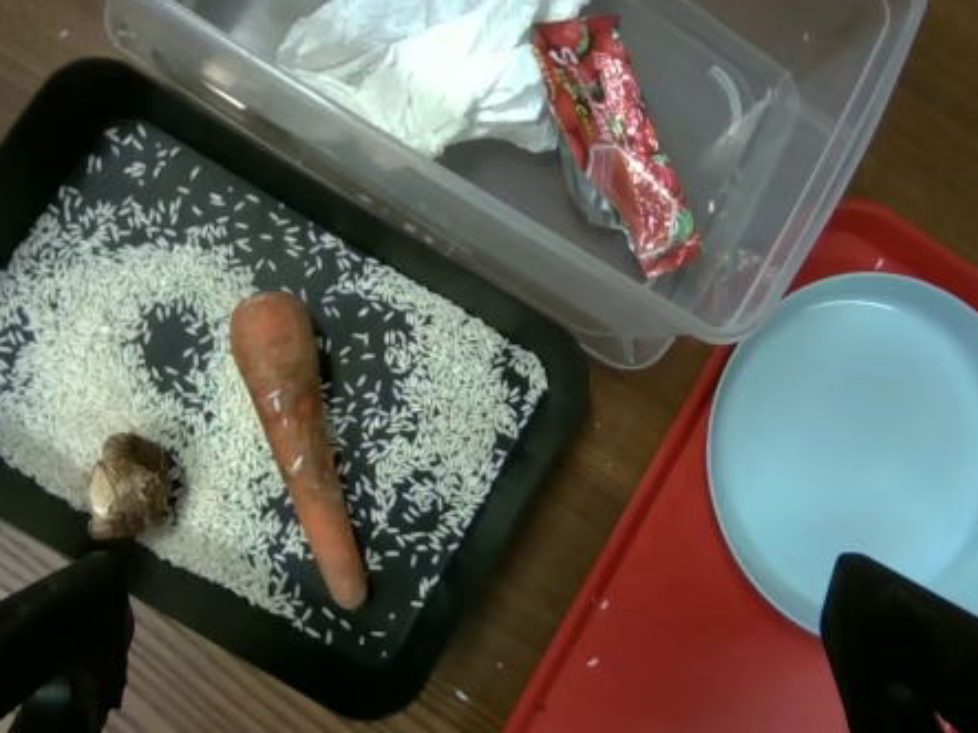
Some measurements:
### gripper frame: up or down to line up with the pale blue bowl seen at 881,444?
Down.

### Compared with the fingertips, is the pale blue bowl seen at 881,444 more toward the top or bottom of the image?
Top.

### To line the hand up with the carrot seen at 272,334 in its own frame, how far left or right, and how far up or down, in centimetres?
Left by 8.9 cm; down by 6.1 cm.

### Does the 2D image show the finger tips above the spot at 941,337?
No.

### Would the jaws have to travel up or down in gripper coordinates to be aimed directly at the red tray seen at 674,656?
Down.

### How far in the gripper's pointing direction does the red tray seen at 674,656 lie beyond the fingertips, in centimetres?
17.3 cm.

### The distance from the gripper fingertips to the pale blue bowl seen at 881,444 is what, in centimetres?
34.6 cm.

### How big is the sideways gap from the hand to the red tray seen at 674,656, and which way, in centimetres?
Right by 9.4 cm.

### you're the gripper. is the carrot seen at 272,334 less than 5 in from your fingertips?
No.

